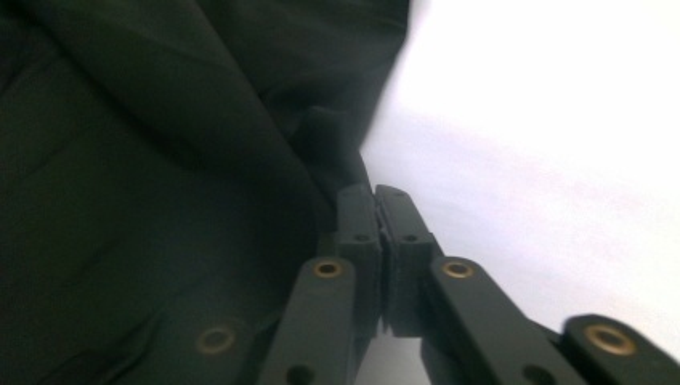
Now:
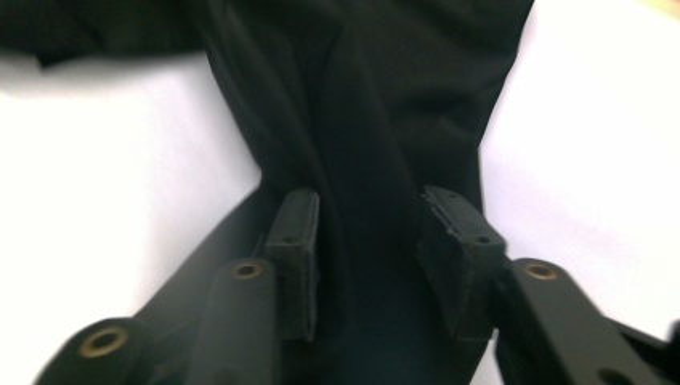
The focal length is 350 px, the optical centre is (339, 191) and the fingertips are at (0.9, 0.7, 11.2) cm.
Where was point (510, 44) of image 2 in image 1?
[398, 24]
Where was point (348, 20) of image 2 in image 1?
[225, 25]
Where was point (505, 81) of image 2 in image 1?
[399, 54]
